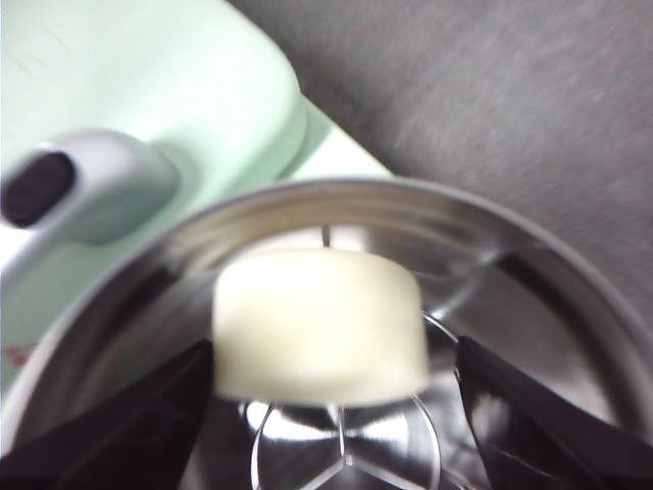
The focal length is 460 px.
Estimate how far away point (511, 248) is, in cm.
10.8
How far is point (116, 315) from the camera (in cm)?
10.8
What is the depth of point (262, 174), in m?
0.181
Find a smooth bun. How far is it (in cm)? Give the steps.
Location: (317, 322)
Opposite edges: (213, 326), (423, 326)
Size in pixels = 423 − 213 = 210 px
Actual size ≈ 5.3 cm
Distance from the camera = focal length × actual size / size in pixels = 460 × 5.3 / 210 = 11.6 cm
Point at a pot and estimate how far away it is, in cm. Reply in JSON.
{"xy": [408, 199], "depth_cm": 10.8}
